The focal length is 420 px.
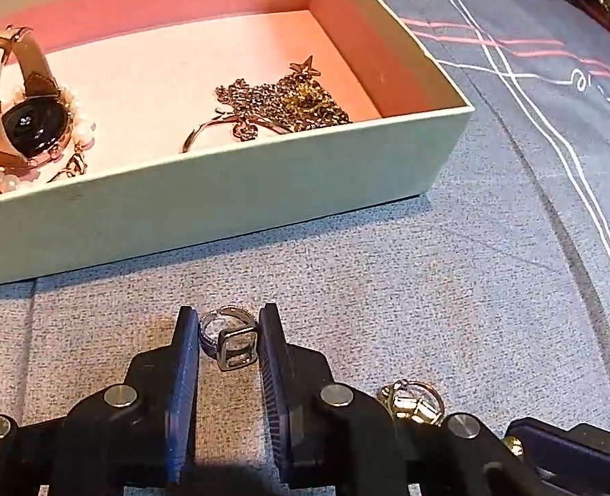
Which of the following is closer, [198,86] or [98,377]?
[98,377]

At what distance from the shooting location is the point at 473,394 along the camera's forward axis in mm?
137

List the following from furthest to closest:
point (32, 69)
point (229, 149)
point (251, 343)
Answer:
point (32, 69) → point (251, 343) → point (229, 149)

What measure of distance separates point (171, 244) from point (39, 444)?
0.284 feet

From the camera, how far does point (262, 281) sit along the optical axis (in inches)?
5.68

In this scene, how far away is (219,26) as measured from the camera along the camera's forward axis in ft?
0.693

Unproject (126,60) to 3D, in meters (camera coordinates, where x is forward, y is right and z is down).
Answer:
(0.189, -0.091, -0.099)

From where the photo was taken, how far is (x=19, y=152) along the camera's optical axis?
0.145m

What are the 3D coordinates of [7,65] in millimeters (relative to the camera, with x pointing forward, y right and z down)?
(175, -164, -102)

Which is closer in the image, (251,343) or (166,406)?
(166,406)

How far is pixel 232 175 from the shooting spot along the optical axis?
0.387 ft

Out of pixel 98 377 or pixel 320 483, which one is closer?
pixel 320 483

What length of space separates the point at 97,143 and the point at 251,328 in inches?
4.22

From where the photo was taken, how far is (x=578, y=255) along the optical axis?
0.183 metres

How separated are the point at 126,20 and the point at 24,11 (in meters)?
0.060

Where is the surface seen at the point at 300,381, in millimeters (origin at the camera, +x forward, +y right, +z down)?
(90, 0, 29)

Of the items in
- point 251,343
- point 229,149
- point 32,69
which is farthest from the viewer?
point 32,69

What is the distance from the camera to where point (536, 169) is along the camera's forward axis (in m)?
0.208

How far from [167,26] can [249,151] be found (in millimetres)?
151

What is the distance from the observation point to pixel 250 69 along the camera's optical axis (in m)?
0.197

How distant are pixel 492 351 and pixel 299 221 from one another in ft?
0.299

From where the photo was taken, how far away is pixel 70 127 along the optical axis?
15.9cm

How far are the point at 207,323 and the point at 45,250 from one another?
58 millimetres
